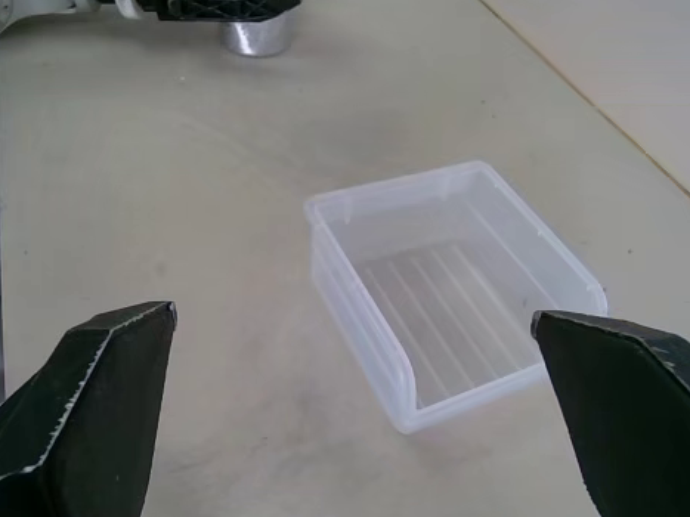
- I'd like the distance from the camera to point (108,214). [cm] Return JSON.
- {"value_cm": 30.1}
- how far apart point (448,262) and point (339,237)
[cm] Return JSON.
- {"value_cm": 6.8}
- What's the 3D distance point (108,214) to point (309,194) (cm)? Return JSON.
- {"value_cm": 11.1}
